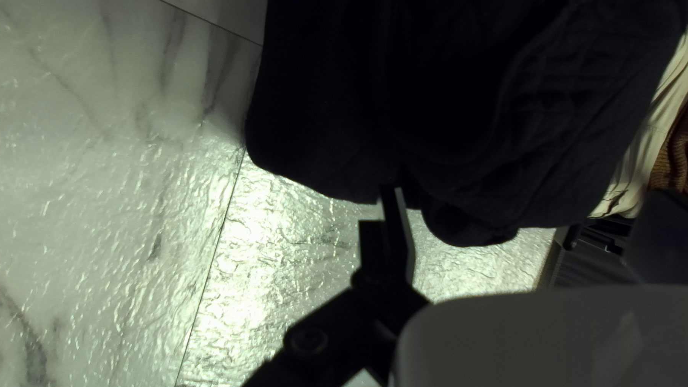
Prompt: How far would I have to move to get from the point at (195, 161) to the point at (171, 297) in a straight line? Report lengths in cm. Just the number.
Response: 7

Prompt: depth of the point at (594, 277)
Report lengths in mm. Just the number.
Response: 1845

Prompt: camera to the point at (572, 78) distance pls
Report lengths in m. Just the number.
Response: 0.18

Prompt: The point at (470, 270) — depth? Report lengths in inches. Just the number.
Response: 13

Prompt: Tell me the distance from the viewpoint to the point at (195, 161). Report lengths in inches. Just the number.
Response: 8

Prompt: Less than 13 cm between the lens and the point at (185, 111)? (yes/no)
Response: No.

